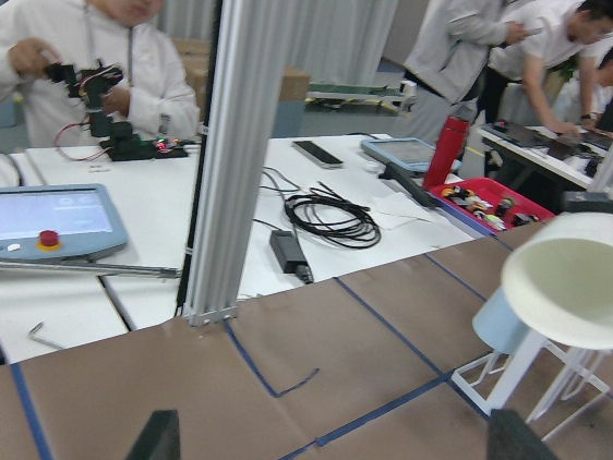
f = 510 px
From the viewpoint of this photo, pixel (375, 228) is 120 centimeters away.
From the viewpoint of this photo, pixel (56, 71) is 118 centimeters away.
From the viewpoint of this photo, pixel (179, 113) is 152 centimeters away.
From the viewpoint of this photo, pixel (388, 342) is 74 centimeters away.
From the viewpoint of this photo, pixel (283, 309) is 75 centimeters away.
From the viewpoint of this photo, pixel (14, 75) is 125 centimeters away.
